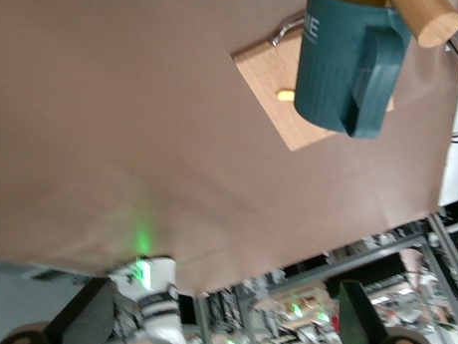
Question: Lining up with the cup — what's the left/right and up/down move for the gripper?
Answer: 0.078 m to the right and 0.129 m up

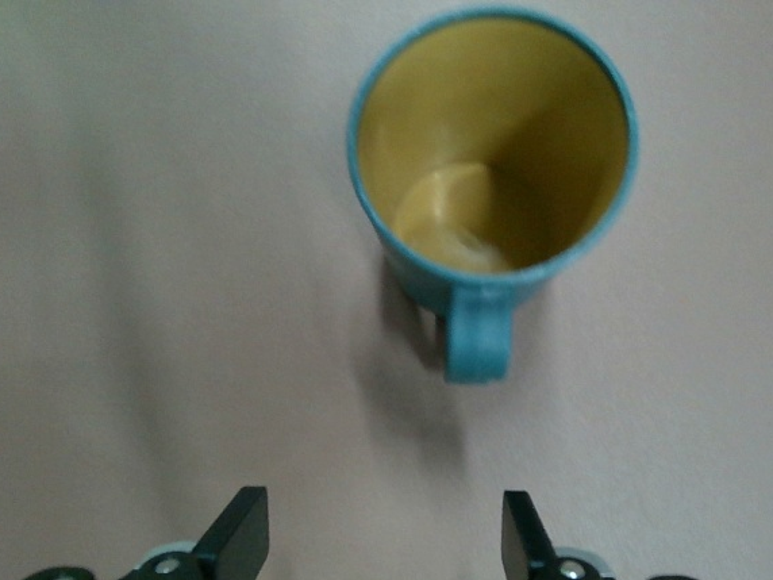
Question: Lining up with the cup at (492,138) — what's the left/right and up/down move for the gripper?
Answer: 0.041 m to the right and 0.137 m up

